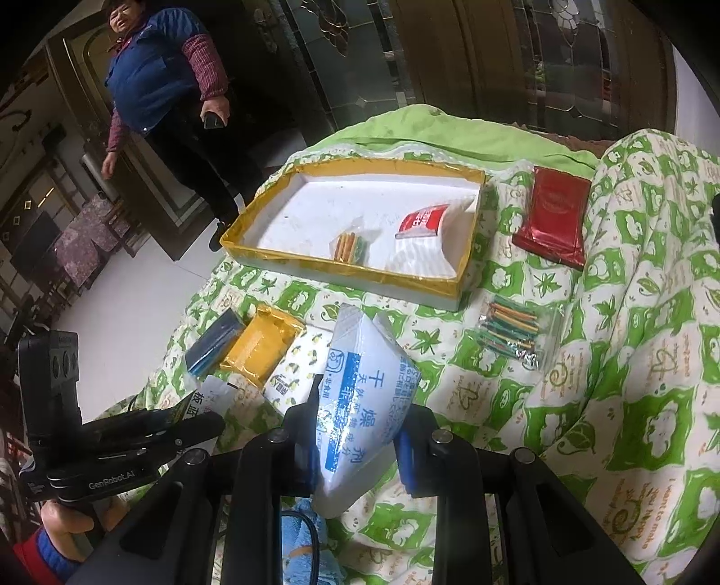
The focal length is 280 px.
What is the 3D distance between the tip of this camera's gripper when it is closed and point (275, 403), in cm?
9.8

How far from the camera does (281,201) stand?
40.0 cm

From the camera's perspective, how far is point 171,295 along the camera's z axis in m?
1.30

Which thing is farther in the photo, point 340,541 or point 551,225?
point 551,225

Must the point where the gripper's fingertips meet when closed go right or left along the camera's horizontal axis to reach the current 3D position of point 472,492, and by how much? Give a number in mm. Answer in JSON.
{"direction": "right", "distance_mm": 28}

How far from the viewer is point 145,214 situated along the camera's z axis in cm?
121.7

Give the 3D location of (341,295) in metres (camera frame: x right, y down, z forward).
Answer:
(-0.014, -0.015, 0.271)

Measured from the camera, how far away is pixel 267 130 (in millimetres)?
1325

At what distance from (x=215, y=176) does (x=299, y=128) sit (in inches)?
19.77

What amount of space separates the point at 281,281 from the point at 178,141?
1.05m

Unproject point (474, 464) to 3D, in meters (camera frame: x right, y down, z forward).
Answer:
(0.033, 0.042, 0.063)

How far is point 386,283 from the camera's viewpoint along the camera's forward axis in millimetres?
235

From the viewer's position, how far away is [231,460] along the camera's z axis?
69 mm

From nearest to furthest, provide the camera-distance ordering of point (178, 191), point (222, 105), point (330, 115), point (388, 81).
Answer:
point (222, 105)
point (388, 81)
point (330, 115)
point (178, 191)

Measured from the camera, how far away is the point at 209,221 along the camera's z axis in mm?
1535

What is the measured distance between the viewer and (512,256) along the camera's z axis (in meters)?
0.24

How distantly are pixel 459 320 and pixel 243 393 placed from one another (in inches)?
8.21

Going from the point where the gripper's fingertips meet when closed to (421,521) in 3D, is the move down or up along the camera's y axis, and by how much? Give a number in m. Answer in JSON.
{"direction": "down", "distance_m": 0.106}

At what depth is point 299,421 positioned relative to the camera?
8.5cm

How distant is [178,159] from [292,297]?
1125 mm

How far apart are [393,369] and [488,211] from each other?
11.15 inches

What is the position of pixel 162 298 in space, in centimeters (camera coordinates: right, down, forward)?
(-113.0, -7.3, 132.7)

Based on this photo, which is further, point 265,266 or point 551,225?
point 265,266

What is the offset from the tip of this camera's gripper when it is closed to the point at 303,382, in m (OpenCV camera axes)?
(-0.039, 0.015, 0.065)

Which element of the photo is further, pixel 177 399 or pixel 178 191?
pixel 178 191

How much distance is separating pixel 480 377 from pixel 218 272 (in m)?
0.35

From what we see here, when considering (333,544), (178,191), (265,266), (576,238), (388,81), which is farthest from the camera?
(178,191)
